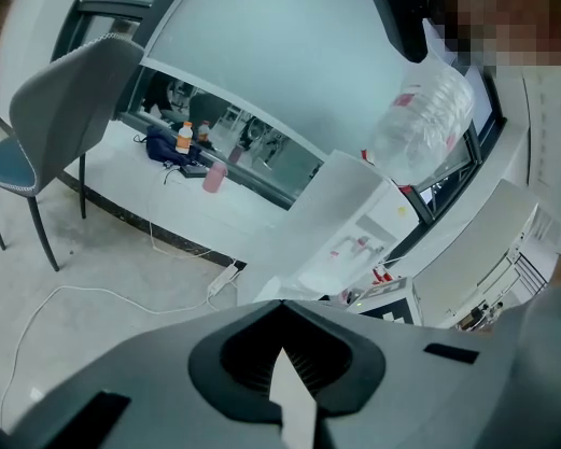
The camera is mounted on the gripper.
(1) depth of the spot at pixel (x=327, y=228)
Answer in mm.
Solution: 438 mm
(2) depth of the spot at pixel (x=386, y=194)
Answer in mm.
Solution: 352 mm
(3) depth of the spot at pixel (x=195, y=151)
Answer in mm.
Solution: 784 mm
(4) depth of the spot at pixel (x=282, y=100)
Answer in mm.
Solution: 749 mm
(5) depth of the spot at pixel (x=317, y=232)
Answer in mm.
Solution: 472 mm
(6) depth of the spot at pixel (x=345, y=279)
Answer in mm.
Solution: 610 mm
